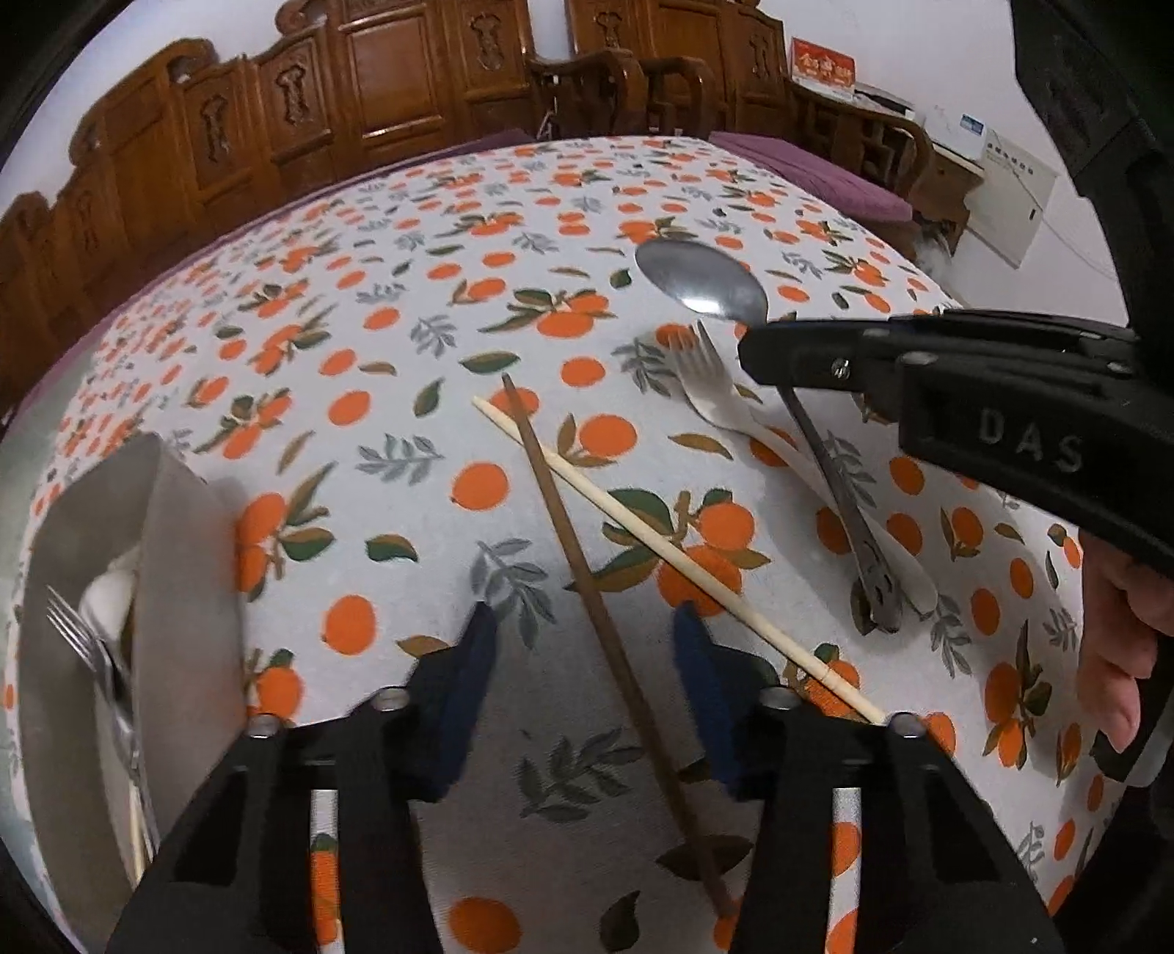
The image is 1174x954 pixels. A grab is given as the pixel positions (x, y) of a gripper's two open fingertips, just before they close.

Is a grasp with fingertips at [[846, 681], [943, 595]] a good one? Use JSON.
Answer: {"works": false, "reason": "slips"}

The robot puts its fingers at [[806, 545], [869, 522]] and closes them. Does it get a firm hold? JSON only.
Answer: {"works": true}

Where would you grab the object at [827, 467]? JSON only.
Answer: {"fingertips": [[801, 547], [863, 509]]}

